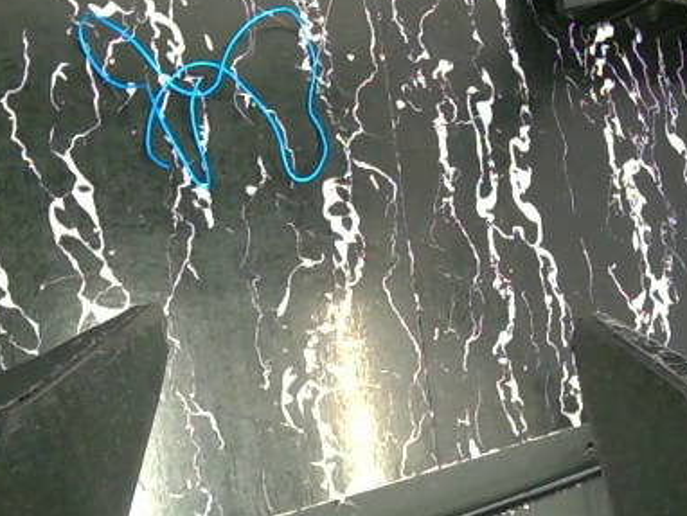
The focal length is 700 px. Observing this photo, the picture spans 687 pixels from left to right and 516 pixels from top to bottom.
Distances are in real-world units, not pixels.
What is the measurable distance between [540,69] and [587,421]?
0.961ft

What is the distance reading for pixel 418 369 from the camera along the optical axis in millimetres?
479

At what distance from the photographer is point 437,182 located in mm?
507

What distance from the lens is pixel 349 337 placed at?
0.46 m

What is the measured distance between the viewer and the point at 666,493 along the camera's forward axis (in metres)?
0.10

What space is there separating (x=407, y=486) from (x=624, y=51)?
0.45m

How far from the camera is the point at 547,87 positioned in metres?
0.58

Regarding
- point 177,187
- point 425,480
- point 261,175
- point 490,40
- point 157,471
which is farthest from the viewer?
point 490,40

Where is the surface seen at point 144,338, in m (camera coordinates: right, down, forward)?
(-0.038, 0.015, 0.136)

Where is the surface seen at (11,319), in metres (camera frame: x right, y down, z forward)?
(-0.167, 0.031, 0.363)

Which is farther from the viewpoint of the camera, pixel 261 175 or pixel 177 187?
pixel 261 175

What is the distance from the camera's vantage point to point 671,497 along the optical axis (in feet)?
0.34

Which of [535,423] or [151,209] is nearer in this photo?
[151,209]

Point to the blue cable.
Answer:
(213, 88)

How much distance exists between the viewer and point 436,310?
493 mm

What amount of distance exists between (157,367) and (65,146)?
10.94 inches

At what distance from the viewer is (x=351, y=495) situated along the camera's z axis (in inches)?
17.43

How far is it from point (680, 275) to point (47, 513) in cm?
64.4
